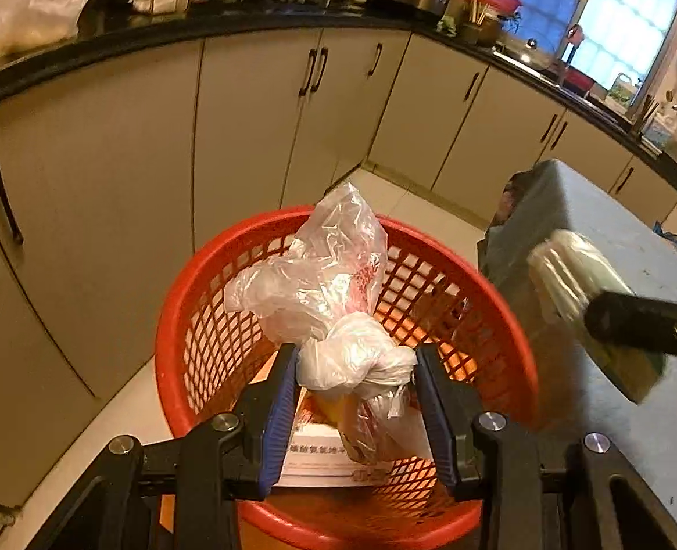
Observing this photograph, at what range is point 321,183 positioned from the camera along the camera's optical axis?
1353 mm

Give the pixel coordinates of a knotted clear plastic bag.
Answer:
(327, 298)

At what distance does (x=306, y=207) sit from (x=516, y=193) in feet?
1.89

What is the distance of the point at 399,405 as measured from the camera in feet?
0.36

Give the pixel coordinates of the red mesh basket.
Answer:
(187, 339)

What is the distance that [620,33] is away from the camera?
118.3 centimetres

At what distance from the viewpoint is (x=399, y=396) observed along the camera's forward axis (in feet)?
0.36

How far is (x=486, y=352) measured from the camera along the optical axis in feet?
0.73

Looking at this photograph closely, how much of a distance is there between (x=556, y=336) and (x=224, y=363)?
268 millimetres

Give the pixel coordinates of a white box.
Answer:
(321,455)

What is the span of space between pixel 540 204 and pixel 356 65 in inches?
31.71

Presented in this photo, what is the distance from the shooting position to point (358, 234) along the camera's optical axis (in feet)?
0.44

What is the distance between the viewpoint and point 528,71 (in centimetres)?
116.0

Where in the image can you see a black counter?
(71, 49)

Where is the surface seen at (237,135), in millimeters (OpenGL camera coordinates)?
(-220, 295, -701)

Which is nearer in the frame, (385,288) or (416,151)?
(385,288)

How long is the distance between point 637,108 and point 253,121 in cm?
198.3

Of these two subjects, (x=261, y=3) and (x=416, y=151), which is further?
(x=416, y=151)

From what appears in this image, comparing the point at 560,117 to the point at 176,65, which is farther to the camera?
the point at 560,117

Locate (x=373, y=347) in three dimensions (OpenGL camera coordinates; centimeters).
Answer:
(1.1, -2.2, -10.8)

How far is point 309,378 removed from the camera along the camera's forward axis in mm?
103
